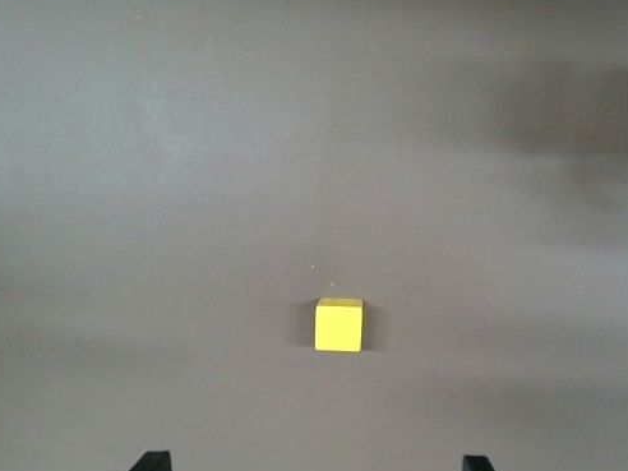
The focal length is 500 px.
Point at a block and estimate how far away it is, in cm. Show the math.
Location: (340, 327)
Edge pixels: (314, 324), (364, 324)
Apparent span = 364 - 314 = 50 px
Real span: about 5.4 cm
Distance = focal length * real span / apparent span = 500 * 5.4 / 50 = 54.0 cm
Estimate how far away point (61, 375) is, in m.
0.605
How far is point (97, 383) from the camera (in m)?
0.605
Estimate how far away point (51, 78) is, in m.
0.548
